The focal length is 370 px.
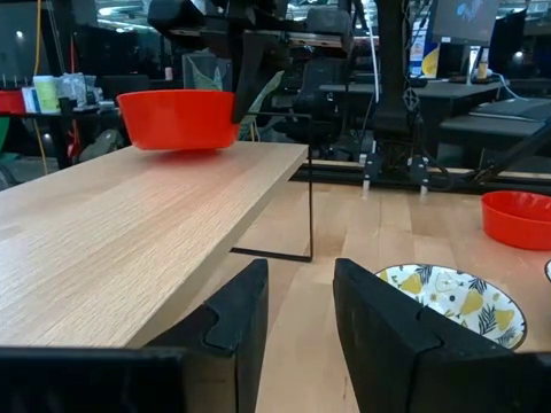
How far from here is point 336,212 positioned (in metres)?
0.636

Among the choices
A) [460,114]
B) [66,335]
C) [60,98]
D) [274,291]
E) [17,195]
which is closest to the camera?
[66,335]

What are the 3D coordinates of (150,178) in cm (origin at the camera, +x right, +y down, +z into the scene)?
(-10.7, -2.4, 31.6)

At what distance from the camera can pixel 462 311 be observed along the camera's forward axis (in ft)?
1.119

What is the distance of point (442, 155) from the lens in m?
1.115

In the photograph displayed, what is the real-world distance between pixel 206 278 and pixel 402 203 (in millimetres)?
549

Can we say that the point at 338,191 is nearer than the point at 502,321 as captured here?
No

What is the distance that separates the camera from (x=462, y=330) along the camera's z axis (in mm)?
64

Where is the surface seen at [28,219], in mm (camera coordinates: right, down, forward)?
(-163, 9, 240)

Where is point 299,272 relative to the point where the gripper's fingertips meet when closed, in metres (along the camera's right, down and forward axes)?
(0.020, 0.061, 0.348)

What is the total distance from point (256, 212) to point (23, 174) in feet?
11.447

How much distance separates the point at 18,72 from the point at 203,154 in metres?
3.624

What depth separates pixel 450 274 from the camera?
35.2cm

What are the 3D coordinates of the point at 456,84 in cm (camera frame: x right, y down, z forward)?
(66.6, -45.1, 137.7)

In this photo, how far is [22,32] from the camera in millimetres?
3039

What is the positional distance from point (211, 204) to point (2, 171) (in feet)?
9.588

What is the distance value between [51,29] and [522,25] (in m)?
3.349

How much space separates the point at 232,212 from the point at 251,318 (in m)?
0.182

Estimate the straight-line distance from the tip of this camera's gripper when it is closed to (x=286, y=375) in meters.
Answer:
0.234

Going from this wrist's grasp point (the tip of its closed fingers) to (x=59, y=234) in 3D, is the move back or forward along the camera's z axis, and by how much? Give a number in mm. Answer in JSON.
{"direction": "forward", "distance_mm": 109}

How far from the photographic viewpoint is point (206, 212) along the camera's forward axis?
248 mm

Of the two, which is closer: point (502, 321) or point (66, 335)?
point (66, 335)

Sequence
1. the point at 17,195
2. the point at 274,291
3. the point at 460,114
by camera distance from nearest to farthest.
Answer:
the point at 17,195
the point at 274,291
the point at 460,114

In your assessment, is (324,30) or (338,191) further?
(338,191)

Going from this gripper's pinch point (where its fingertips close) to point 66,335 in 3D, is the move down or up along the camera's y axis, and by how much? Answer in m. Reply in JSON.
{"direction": "down", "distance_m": 0.030}

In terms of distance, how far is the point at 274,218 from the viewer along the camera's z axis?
0.610 meters

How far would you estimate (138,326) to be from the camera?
0.481 ft
